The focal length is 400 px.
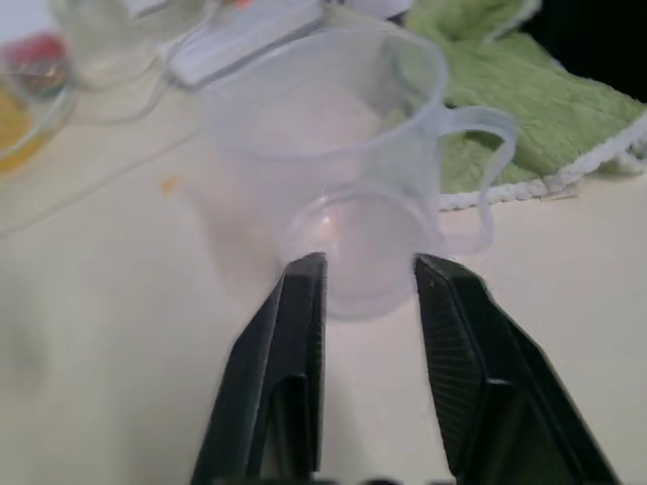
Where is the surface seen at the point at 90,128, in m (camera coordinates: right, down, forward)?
(-0.223, -0.112, 0.384)

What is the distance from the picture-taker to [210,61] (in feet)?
1.307

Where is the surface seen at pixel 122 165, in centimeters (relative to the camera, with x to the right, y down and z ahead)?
(-16.7, -6.7, 33.7)

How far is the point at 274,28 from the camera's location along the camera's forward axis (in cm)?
43.3

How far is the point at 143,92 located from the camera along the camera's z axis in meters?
0.409

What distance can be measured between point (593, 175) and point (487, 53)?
0.116 m

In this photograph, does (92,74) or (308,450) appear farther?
(92,74)

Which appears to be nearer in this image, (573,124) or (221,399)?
(221,399)

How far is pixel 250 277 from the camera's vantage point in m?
0.233

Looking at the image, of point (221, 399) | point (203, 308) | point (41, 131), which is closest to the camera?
point (221, 399)

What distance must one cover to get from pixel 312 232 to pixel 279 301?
0.574 ft

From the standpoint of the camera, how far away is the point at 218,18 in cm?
45.2

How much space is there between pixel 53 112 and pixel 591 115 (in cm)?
47.9

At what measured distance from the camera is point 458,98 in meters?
0.267

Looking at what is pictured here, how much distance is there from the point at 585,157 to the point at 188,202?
253mm

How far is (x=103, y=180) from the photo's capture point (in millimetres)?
326

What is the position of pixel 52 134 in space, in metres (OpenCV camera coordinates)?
(-0.263, -0.107, 0.388)

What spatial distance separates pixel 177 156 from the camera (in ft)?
1.089

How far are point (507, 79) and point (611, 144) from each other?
0.084 metres

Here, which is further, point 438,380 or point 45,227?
point 45,227

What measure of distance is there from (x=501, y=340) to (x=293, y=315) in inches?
1.36

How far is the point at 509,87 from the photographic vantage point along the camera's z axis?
0.870 ft

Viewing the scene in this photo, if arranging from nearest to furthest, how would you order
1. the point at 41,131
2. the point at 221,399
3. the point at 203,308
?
the point at 221,399
the point at 203,308
the point at 41,131
